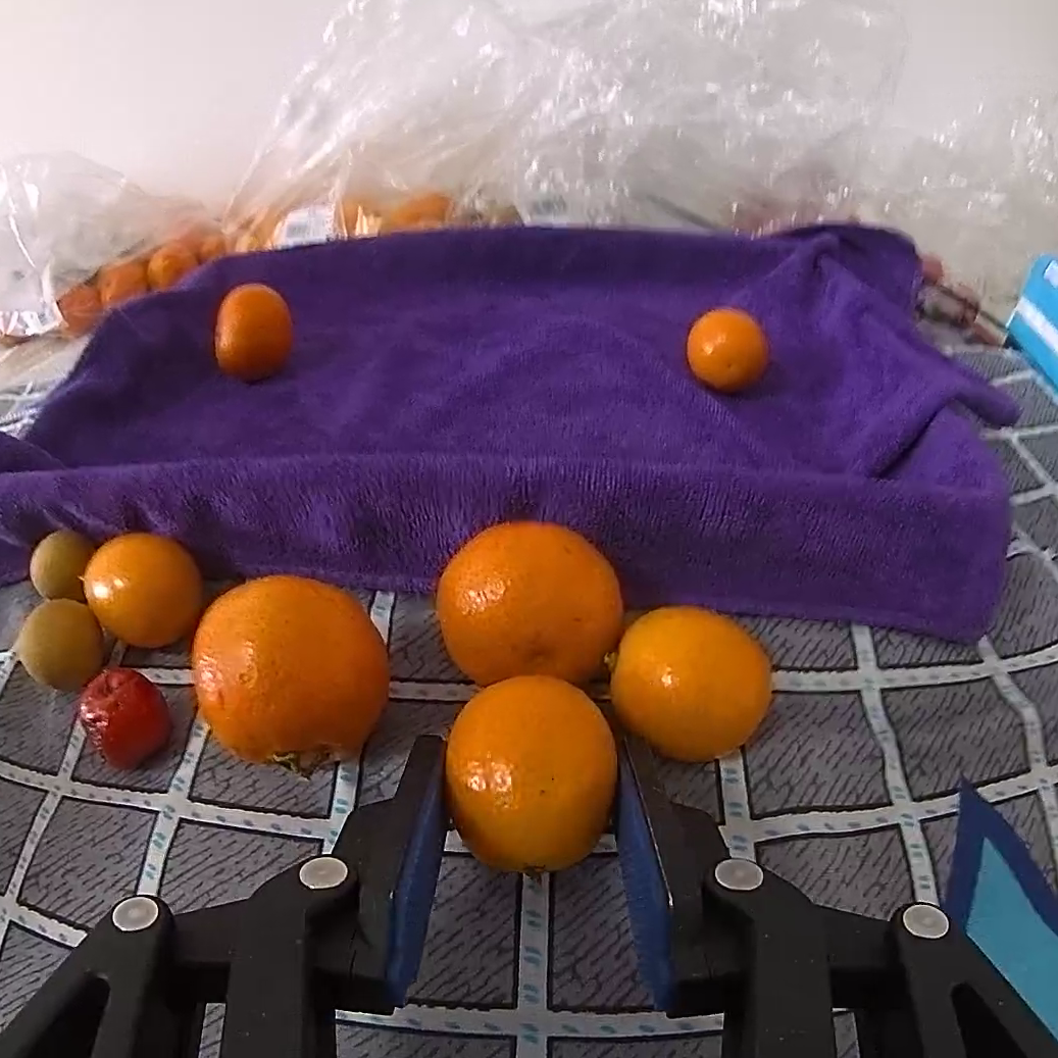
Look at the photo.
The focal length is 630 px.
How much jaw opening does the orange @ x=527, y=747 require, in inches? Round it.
Approximately 1 inch.
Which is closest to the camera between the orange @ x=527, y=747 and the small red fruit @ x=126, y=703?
The orange.
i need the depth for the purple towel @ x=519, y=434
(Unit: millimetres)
Approximately 205 millimetres.
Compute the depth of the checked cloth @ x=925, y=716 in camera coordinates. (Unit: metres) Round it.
Approximately 0.13 metres.
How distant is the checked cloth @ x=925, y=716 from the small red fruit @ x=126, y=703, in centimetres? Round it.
Approximately 19 centimetres.
